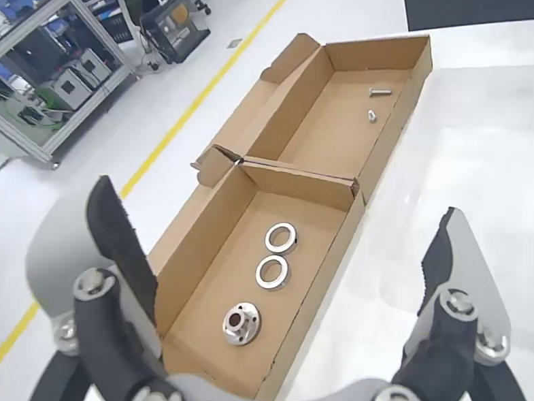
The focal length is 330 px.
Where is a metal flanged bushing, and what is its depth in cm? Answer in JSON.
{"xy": [241, 325], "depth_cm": 43.6}
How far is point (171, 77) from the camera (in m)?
2.843
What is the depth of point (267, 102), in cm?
80.4
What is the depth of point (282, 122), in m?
0.613
